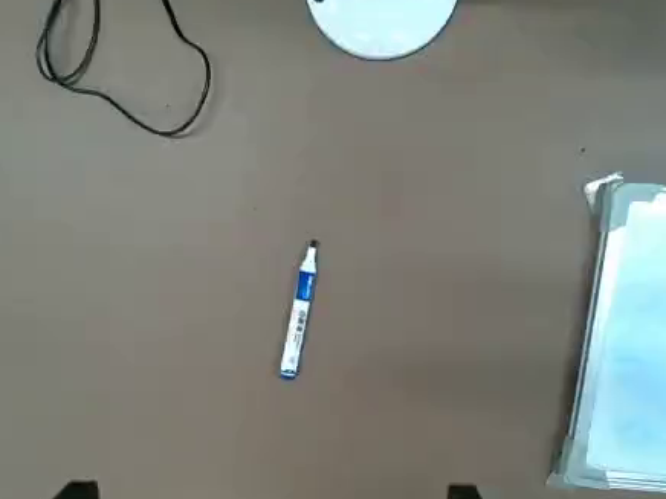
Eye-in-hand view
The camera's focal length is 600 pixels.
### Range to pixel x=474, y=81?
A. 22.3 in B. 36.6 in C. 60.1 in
A

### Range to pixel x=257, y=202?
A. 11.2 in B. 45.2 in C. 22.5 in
C

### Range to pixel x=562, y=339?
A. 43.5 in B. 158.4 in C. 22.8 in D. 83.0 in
C

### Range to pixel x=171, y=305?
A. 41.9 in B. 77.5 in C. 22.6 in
C

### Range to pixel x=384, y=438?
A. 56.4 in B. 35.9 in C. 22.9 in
C

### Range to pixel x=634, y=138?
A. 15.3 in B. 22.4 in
B

